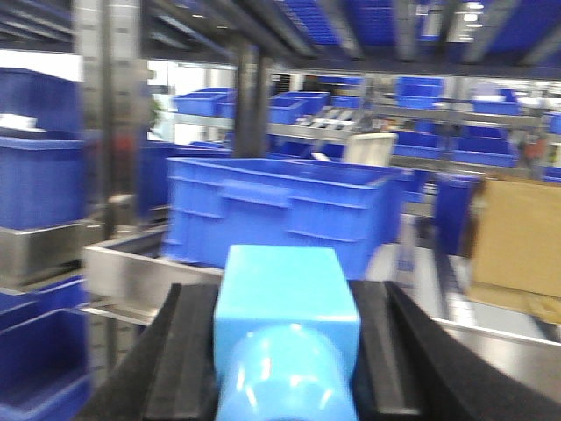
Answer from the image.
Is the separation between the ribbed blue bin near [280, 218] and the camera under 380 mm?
no
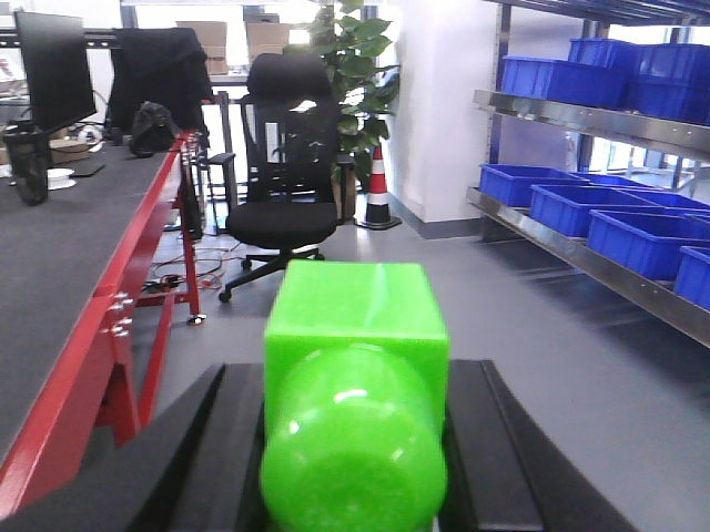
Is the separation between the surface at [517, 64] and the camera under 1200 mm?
no
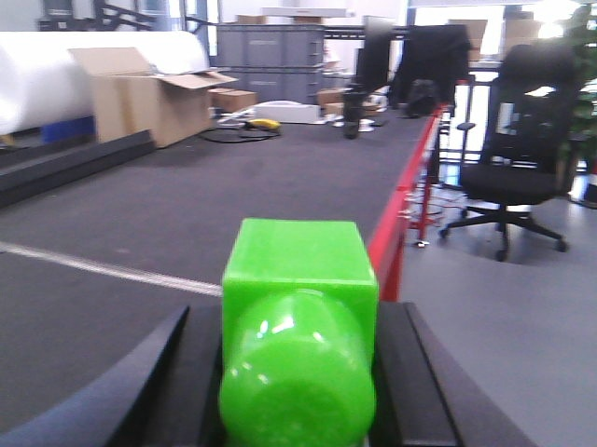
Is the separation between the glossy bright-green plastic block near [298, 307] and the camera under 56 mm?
no
